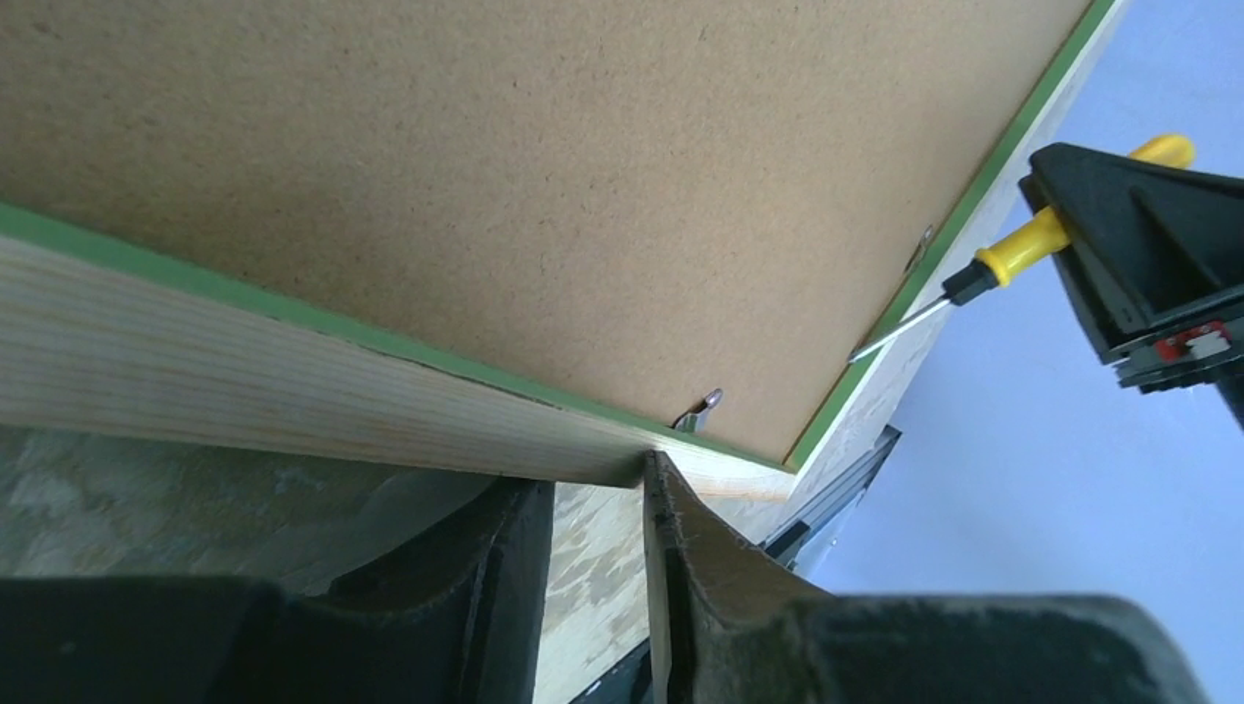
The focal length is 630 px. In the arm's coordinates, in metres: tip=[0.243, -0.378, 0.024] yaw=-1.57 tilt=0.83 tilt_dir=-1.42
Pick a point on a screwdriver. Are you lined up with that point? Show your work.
Screwdriver: at (999, 260)
Where the gripper would land if lowered vertically: (598, 460)
Error right in the picture ≈ 0.195 m
Error up in the picture ≈ -0.021 m, after correcting for the viewing angle (in raw pixels, the point is above the landing spot)
Picture right, in the arm's axes = (cos(yaw), sin(yaw)) = (cos(-1.57), sin(-1.57)) = (0.001, -1.000)
Picture up, in the arm's axes = (-sin(yaw), cos(yaw)) = (1.000, 0.001)
Move = error right · picture right + error up · picture up = 0.195 · (0.001, -1.000) + (-0.021) · (1.000, 0.001) = (-0.021, -0.195) m
Target = tip + move = (0.243, -0.378) + (-0.021, -0.195) = (0.222, -0.573) m
Length of the move = √((-0.021)² + (-0.195)²) = 0.196 m
Lined up (within 0.02 m)? 0.196 ≥ 0.02, so no
